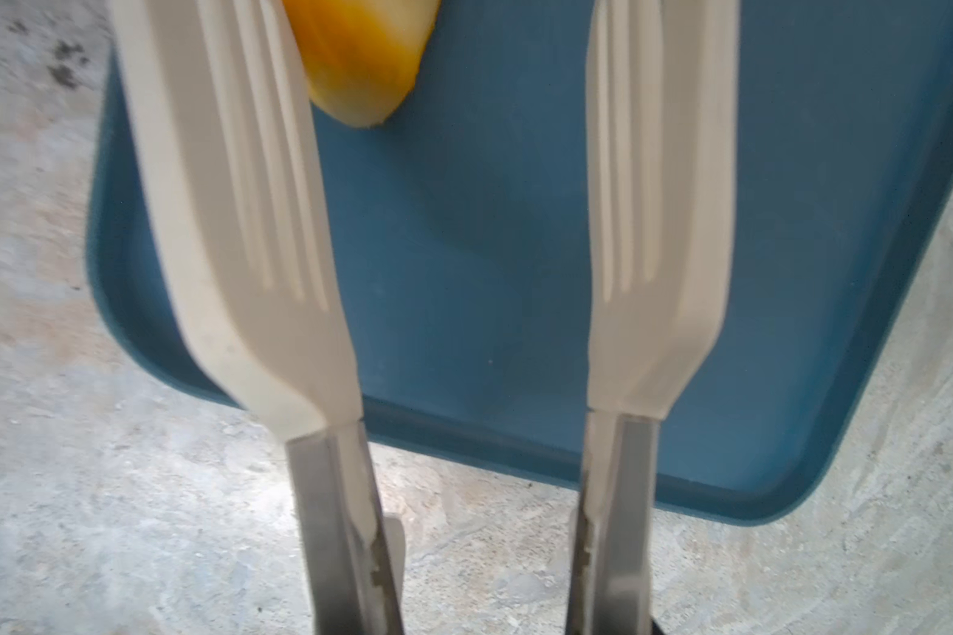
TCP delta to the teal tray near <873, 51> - 14 cm to the right, 11 cm up and 12 cm forward.
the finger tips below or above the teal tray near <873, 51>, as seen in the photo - Below.
